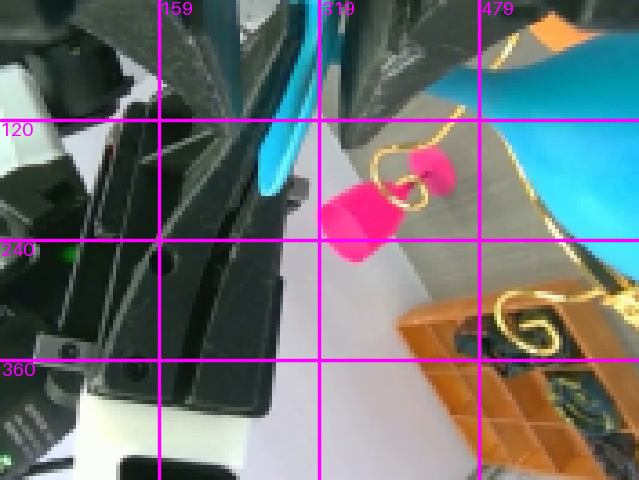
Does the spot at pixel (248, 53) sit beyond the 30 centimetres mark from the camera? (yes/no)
no
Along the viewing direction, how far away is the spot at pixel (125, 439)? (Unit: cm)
The camera is 20.0 centimetres from the spot at pixel (125, 439).
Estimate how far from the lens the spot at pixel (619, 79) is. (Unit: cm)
The camera is 14.7 centimetres from the spot at pixel (619, 79).
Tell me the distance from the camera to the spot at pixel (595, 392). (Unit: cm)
Its depth is about 71.2 centimetres.
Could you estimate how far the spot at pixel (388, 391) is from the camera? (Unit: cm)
Roughly 99.4 centimetres from the viewpoint.
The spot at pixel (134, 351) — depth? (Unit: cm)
Close to 18.2 centimetres.
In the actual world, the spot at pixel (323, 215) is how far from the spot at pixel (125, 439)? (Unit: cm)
It's about 57.3 centimetres.
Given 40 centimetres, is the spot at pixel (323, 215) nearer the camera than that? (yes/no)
no
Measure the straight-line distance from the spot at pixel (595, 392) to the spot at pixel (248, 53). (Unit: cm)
roughly 66.8 centimetres
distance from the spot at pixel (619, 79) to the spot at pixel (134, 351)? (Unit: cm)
Somewhere around 14.6 centimetres.
